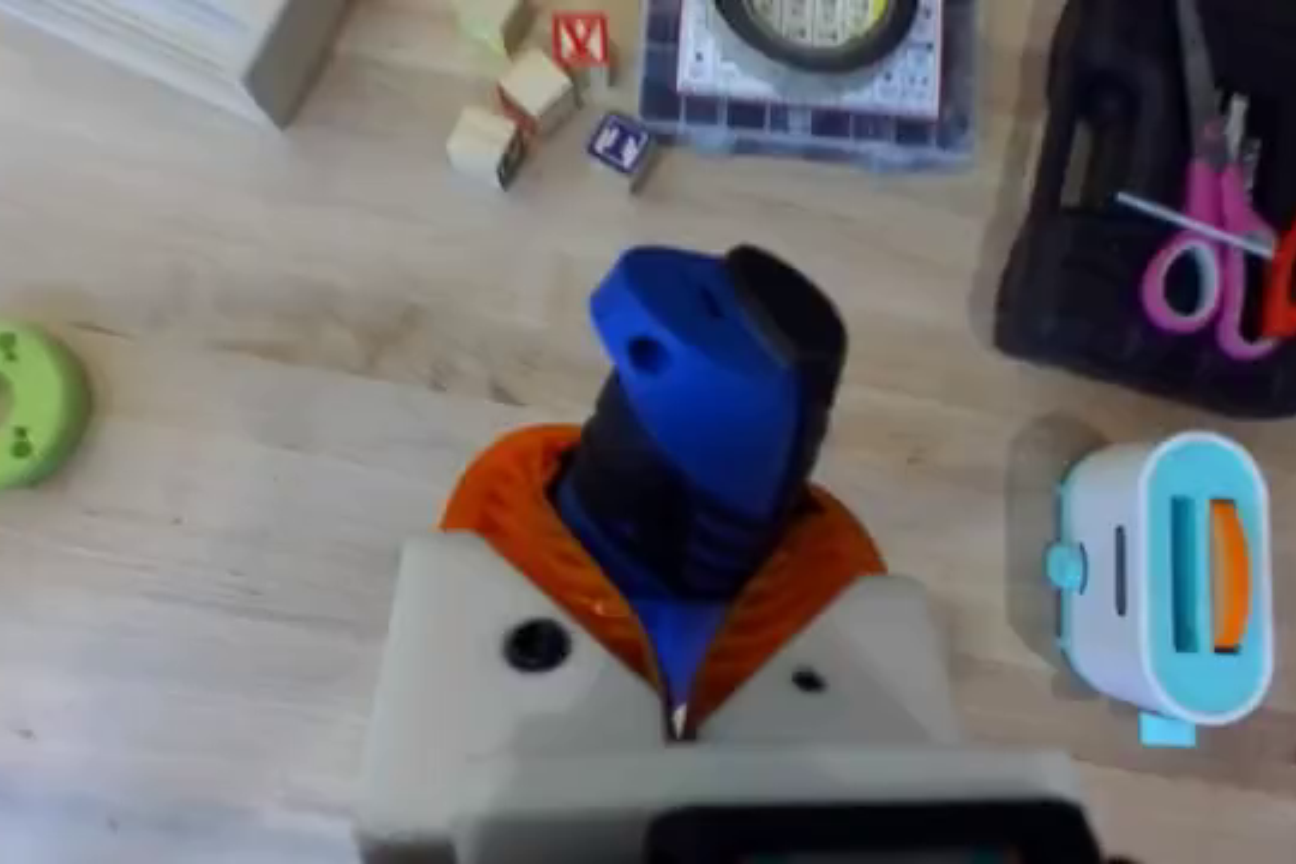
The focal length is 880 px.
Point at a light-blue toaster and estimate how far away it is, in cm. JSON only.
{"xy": [1174, 577], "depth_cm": 40.7}
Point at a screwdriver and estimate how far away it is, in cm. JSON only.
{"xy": [699, 433], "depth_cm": 15.6}
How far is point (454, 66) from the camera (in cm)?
50.6
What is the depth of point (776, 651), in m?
0.136
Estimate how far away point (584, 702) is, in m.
0.123
